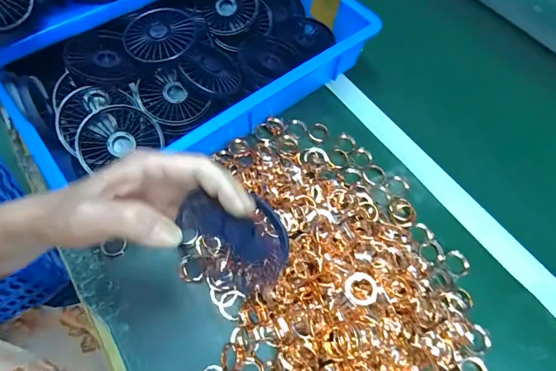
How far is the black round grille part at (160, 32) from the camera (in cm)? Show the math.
Endpoints: (121, 35), (197, 35)
Actual span ≈ 9.1 cm
Span in the image = 197 − 121 = 76 px
Focal length ≈ 350 px
Distance from the camera = focal length × actual span ÷ span in the image = 350 × 9.1 ÷ 76 = 41.9 cm
